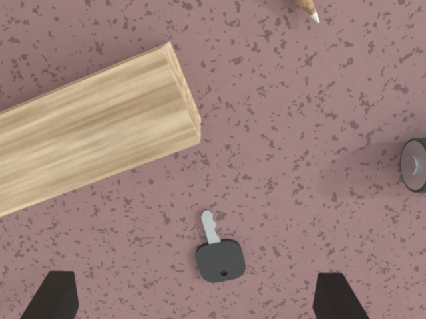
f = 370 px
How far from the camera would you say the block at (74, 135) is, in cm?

14.3 cm

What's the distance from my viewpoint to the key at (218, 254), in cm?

20.7 cm

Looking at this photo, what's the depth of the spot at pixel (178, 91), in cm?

13.8 cm

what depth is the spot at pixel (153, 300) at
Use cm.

22.1 cm

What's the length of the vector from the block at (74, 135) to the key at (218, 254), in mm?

107 mm

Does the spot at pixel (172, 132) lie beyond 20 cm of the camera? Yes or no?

No

